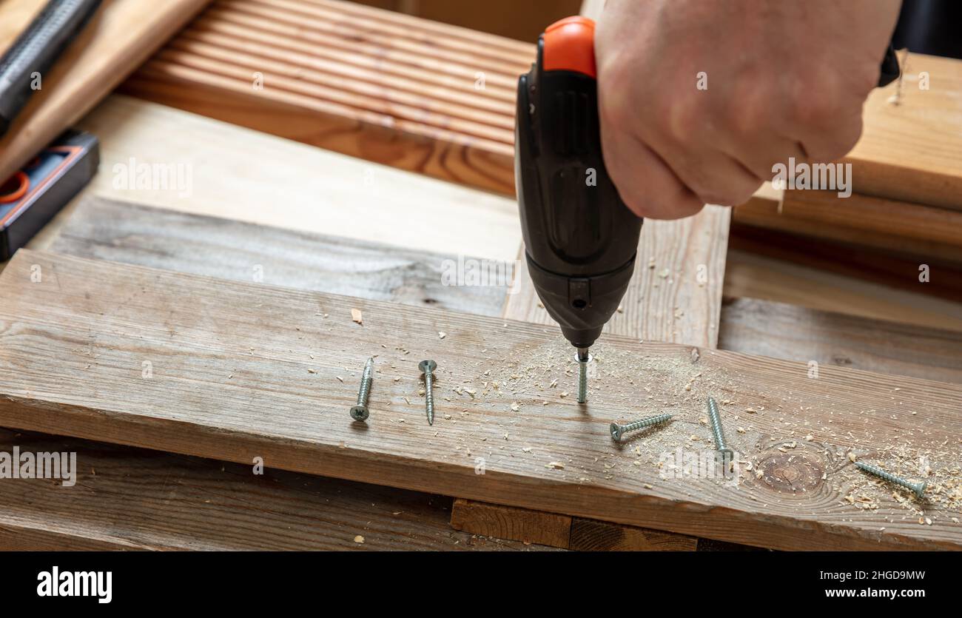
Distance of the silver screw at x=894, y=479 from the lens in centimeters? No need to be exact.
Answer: 71 centimeters
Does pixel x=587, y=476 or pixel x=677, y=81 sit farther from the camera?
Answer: Pixel x=587, y=476
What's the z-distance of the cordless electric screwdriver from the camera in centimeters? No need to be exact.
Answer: 64 centimeters
